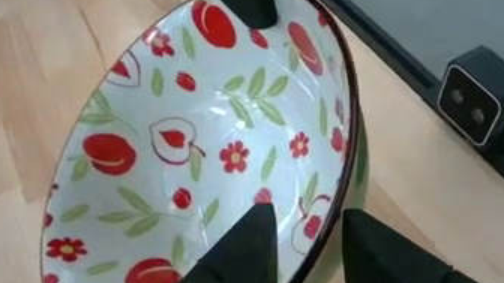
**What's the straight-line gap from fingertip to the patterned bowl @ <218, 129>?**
0.08 meters.

